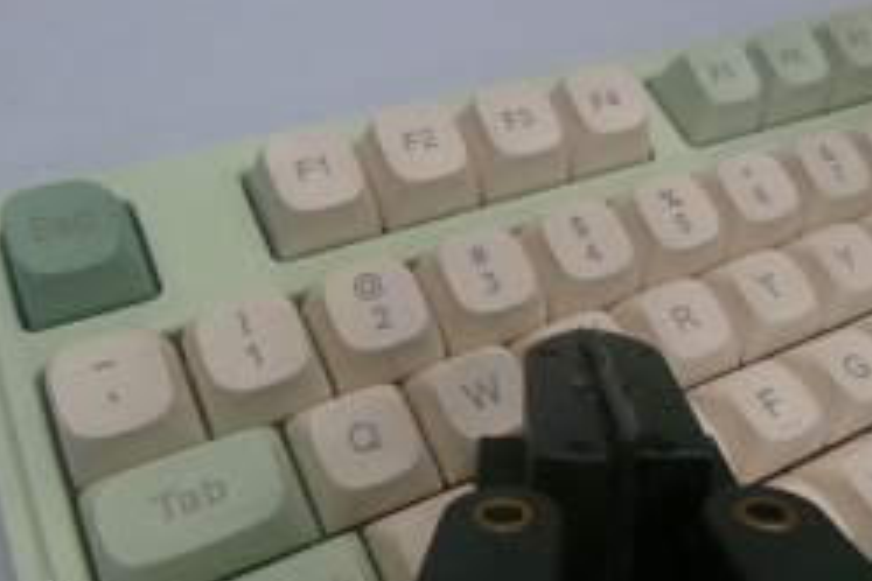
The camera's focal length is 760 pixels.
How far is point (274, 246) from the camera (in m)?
0.12
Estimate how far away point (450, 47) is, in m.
0.21
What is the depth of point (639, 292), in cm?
13.2
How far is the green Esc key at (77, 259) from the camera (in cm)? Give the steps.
Physical span ≈ 1.9 cm
Edge pixels: (56, 185), (93, 313)
Apparent span = sqrt((93 - 56)^2 + (313 - 185)^2) = 133 px
Distance = focal length * physical span / apparent span = 760 * 1.9 / 133 = 10.9 cm
